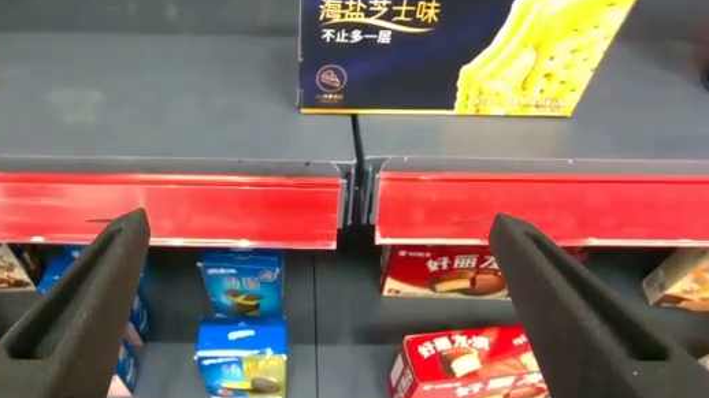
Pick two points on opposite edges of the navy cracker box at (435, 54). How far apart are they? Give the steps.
True span ~ 15.4 cm
Opposite edges: (300, 54), (602, 54)
Span in the image = 602 - 300 = 302 px
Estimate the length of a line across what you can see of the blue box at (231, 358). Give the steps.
True span ~ 9.8 cm
Opposite edges: (196, 358), (286, 358)
Span in the image = 286 - 196 = 90 px
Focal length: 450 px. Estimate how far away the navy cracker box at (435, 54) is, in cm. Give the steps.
Depth = focal length * true span / span in the image = 450 * 15.4 / 302 = 22.9 cm
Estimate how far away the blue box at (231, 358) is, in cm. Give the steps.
Depth = focal length * true span / span in the image = 450 * 9.8 / 90 = 49.0 cm
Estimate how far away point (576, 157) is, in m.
0.232
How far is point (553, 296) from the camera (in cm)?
9.4
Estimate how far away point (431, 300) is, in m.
0.660
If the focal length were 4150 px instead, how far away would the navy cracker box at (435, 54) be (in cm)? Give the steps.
Depth = focal length * true span / span in the image = 4150 * 15.4 / 302 = 211.6 cm
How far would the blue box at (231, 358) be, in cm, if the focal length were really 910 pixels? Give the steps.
Depth = focal length * true span / span in the image = 910 * 9.8 / 90 = 99.1 cm
